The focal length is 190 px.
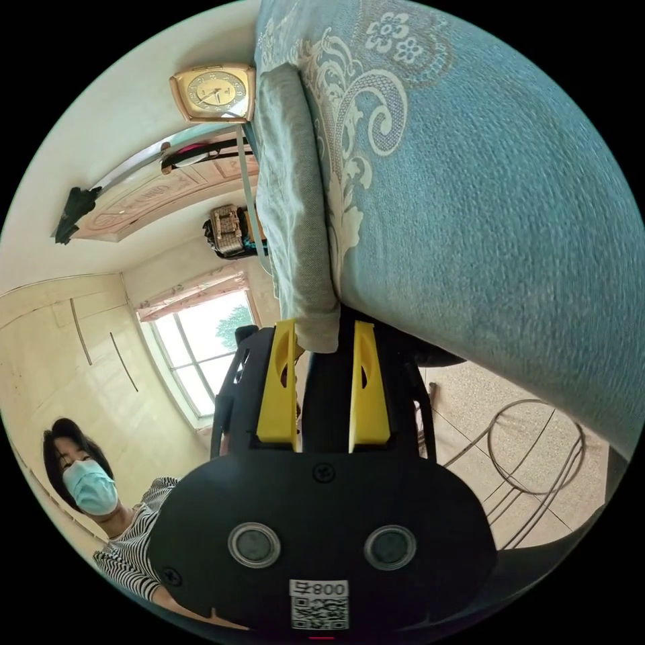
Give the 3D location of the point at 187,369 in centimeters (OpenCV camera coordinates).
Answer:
(-249.8, 76.4, 283.4)

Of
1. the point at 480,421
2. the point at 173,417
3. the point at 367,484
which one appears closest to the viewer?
the point at 367,484

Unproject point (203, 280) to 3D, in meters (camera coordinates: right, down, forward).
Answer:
(-1.695, -0.656, 2.277)

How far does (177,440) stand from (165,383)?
3.457 feet

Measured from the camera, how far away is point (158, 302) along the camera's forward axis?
2.173 meters

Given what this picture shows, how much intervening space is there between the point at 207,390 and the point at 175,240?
258.9cm

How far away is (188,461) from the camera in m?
2.395

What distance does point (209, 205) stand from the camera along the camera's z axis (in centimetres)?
142.8

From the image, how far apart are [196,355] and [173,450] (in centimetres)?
177.8

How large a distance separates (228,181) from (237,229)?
510 millimetres

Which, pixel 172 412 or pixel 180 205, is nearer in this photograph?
pixel 180 205

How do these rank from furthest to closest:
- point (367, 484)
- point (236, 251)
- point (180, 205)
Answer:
1. point (236, 251)
2. point (180, 205)
3. point (367, 484)

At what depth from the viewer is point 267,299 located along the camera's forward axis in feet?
8.777

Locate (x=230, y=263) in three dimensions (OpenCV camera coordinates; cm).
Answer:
(-131.0, -88.5, 234.7)

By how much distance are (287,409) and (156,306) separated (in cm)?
337.6

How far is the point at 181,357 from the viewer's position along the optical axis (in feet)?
9.050

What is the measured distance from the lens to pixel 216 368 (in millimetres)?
2919

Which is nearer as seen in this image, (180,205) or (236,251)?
(180,205)

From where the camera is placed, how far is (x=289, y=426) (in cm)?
6.2

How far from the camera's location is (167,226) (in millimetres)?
1427

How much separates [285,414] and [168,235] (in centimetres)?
273.9

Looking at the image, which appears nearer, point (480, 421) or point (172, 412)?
point (480, 421)

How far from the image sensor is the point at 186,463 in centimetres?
229.8
